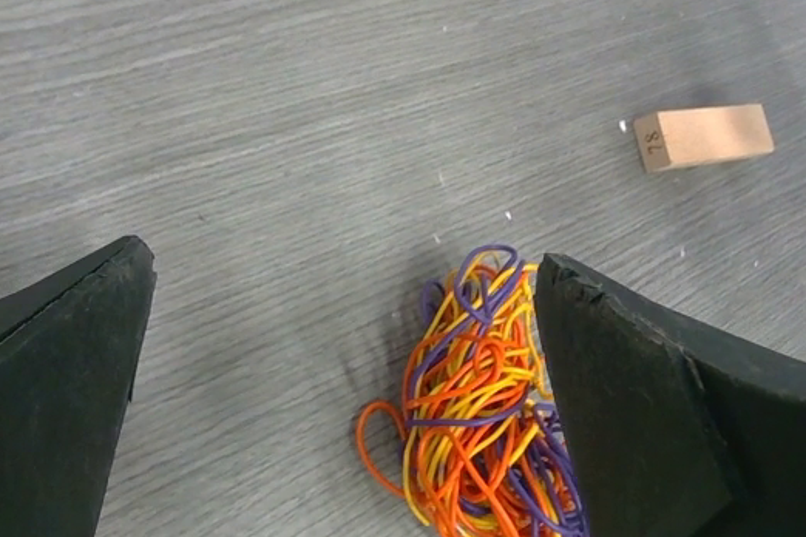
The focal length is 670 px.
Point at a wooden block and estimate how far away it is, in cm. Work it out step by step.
Pixel: (689, 138)
Endpoints: (699, 108), (707, 162)
Span in the image = sqrt((707 - 699)^2 + (162 - 108)^2) = 55 px
Actual span ≈ 2.5 cm
Depth = focal length * actual span / span in the image = 670 * 2.5 / 55 = 30.5 cm
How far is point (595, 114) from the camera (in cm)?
29.3
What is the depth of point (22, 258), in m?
0.19
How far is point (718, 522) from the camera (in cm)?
7.4
